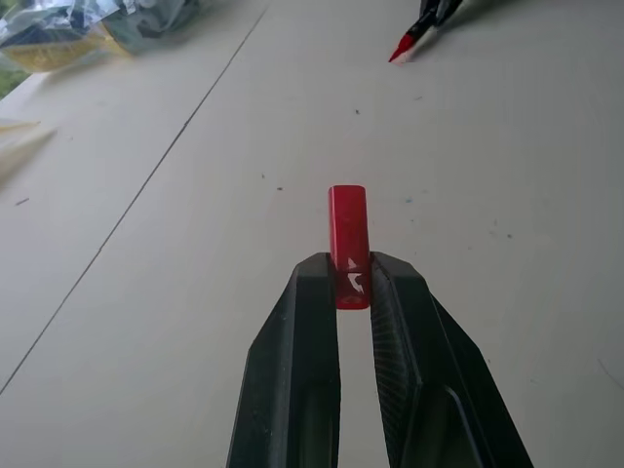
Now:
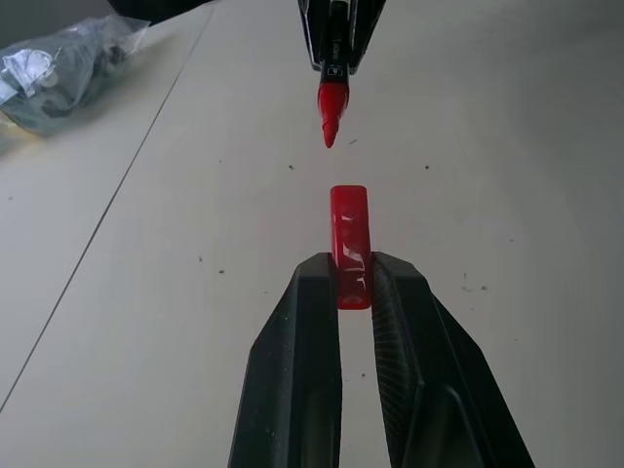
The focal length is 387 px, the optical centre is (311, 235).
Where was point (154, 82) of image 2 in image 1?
[239, 18]
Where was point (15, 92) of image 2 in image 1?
[117, 8]
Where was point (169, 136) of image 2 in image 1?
[246, 69]
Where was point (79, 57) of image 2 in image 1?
out of view
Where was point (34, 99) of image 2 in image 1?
[132, 18]
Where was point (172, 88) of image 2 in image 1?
[255, 25]
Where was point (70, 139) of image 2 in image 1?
[156, 60]
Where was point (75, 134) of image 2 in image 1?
[161, 55]
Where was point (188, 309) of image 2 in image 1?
[245, 216]
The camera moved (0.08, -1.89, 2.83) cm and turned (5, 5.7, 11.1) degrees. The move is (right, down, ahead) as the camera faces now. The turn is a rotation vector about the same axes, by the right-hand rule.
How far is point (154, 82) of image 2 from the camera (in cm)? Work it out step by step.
Match in image 1: (239, 18)
Lens distortion: small
Without the rotation = (239, 18) rotated by (-5, -5.7, -11.1) degrees = (165, 76)
Shift in x = 165 - 154 = 11 px
Pixels from centre = 165 - 311 = -146 px
Depth = (focal length · move right - pixels from centre · move ahead) / shift = (387 · 0.08 - (-146) · 2.83) / 11 = (30.96 - (-413.18)) / 11 = 444.14 / 11 = 40.4 cm
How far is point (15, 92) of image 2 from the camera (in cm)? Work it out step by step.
Match in image 1: (117, 8)
Lens distortion: small
Without the rotation = (117, 8) rotated by (-5, -5.7, -11.1) degrees = (37, 84)
Shift in x = 37 - 15 = 22 px
Pixels from centre = 37 - 311 = -274 px
Depth = (focal length · move right - pixels from centre · move ahead) / shift = (387 · 0.08 - (-274) · 2.83) / 22 = (30.96 - (-775.42)) / 22 = 806.38 / 22 = 36.7 cm
